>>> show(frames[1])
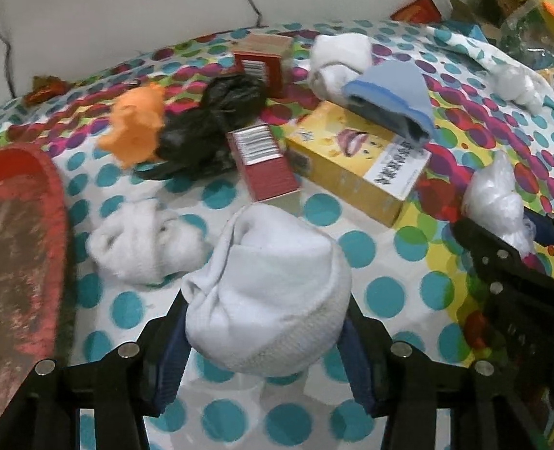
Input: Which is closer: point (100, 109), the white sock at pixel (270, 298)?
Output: The white sock at pixel (270, 298)
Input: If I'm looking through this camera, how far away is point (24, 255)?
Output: 18.0 cm
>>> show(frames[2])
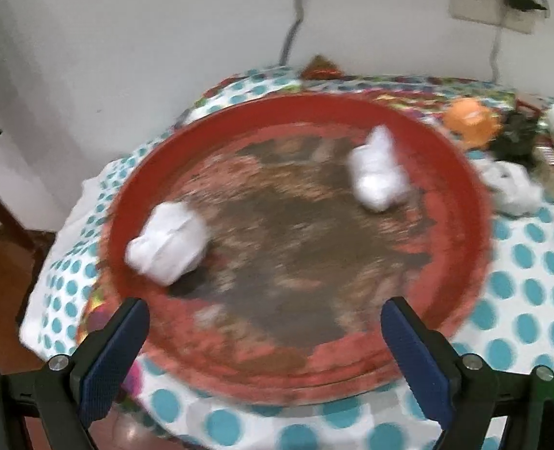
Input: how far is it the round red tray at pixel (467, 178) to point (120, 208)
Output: 30.5 cm
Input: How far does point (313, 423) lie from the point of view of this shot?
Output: 14.4 cm
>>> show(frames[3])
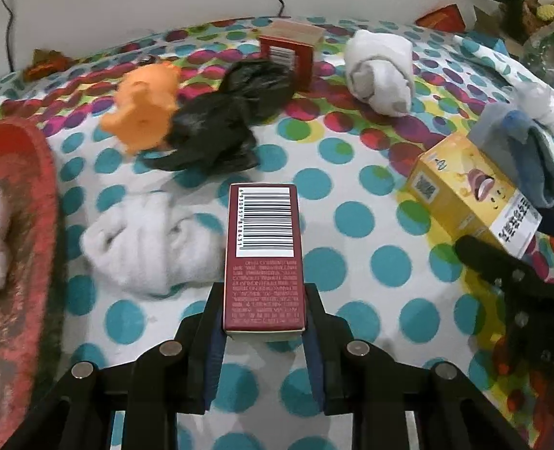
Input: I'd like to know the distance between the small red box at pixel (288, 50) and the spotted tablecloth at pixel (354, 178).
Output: 11.0 cm
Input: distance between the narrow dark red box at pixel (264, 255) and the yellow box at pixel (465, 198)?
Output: 11.6 cm
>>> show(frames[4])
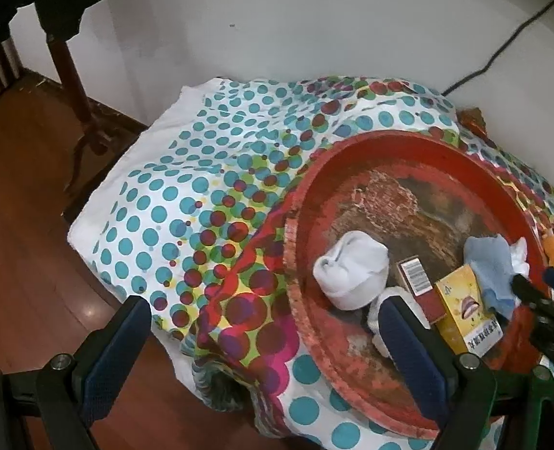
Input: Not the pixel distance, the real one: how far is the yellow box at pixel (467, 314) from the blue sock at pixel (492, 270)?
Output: 5.4 cm
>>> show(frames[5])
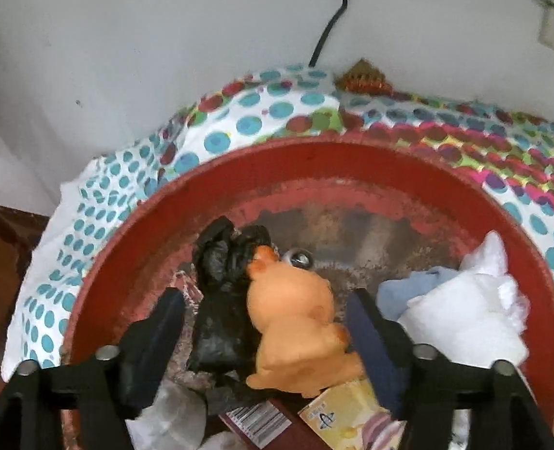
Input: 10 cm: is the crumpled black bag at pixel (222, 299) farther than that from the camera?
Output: Yes
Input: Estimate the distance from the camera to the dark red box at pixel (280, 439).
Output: 11.8 cm
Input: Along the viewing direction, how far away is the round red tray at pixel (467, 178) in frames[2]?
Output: 21.0 cm
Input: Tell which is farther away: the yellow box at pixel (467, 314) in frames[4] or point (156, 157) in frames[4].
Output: Point (156, 157) in frames[4]
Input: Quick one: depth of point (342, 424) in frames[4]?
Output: 19.6 cm
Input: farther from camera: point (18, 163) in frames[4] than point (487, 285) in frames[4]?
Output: Yes
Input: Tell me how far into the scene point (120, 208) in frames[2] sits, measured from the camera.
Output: 24.5 cm
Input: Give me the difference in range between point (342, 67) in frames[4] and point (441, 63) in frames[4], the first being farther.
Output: 11.1 cm
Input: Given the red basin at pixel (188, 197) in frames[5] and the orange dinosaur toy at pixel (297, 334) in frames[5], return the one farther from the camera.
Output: The red basin
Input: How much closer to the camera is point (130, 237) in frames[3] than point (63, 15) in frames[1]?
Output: 10.9 cm
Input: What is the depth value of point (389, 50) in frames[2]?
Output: 40.2 cm
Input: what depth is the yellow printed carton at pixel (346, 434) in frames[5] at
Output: 11.6 cm
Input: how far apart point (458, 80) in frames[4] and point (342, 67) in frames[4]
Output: 21.7 cm
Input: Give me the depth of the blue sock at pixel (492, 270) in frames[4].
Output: 23.5 cm
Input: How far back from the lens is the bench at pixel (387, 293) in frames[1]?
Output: 16.0 cm
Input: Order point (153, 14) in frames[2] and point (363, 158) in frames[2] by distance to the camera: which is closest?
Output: Point (363, 158) in frames[2]
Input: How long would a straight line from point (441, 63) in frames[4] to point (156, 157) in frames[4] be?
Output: 52.0 cm
